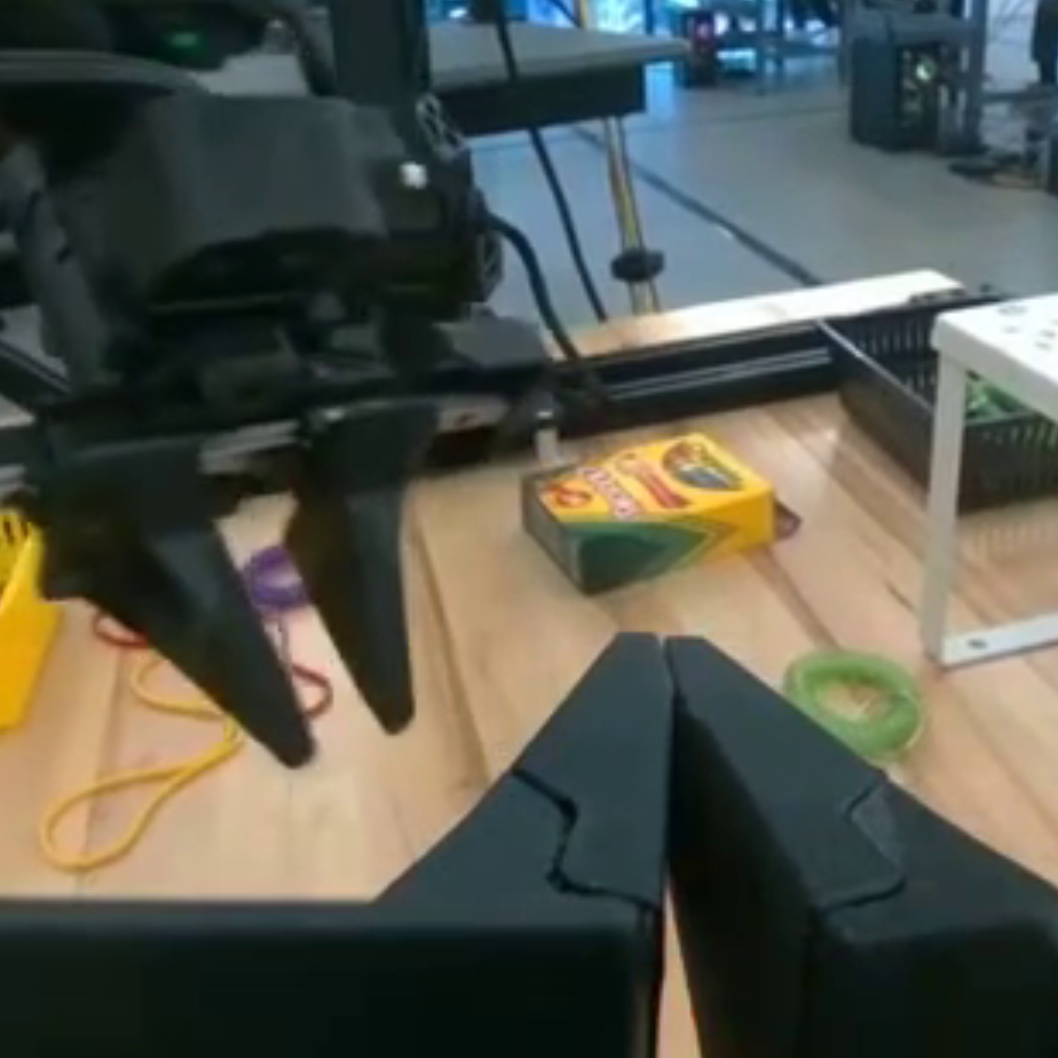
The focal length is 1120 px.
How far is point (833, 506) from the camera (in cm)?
53.6
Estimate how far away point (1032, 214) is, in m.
3.579
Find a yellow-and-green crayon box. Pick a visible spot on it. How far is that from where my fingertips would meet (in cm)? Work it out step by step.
Where the fingertips would meet: pixel (679, 676), depth ≈ 10.9 cm
Yellow-and-green crayon box: pixel (637, 513), depth ≈ 49.0 cm
Ahead = object depth − fingertip depth = 49.0 − 10.9 = 38.1 cm
Right of the fingertips ≈ 1.8 cm
Down from the fingertips ≈ -0.7 cm
Distance = √(ahead² + right² + down²) = √(38.1² + 1.8² + (-0.7)²) = 38.1 cm
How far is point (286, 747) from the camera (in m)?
0.245
